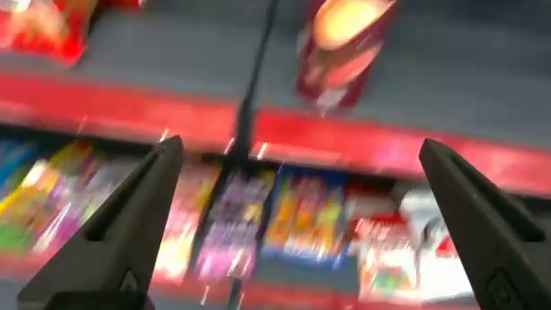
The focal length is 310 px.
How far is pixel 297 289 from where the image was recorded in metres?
0.582

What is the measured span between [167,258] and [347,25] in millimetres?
531

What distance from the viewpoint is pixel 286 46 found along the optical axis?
0.363 metres

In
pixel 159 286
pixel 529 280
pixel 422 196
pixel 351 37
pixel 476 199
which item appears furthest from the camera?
pixel 422 196

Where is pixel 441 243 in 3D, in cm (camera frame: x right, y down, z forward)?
(35.5, 18.8, 64.0)

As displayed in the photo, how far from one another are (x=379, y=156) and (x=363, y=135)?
2.7cm

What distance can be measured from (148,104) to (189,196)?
398 millimetres

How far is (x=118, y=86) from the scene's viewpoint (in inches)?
11.00

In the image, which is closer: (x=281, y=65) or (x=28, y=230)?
(x=281, y=65)

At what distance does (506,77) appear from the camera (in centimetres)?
38.0

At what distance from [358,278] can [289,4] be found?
51.3cm

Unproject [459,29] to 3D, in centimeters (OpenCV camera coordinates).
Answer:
(29.3, -19.9, 48.2)

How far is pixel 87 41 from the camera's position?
326 mm

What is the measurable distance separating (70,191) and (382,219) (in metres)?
0.675

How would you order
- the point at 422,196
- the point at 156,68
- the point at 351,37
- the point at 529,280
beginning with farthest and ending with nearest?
the point at 422,196 > the point at 156,68 > the point at 351,37 > the point at 529,280

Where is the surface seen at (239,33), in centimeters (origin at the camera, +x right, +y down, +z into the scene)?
(-4.3, -14.8, 37.7)

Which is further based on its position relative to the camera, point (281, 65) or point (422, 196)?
point (422, 196)

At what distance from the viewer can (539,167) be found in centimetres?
28.0

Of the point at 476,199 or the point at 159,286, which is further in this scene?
the point at 159,286

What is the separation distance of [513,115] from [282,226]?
0.439m

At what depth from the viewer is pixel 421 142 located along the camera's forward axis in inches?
10.86

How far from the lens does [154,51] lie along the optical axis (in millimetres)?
327

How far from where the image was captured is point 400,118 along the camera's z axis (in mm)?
283
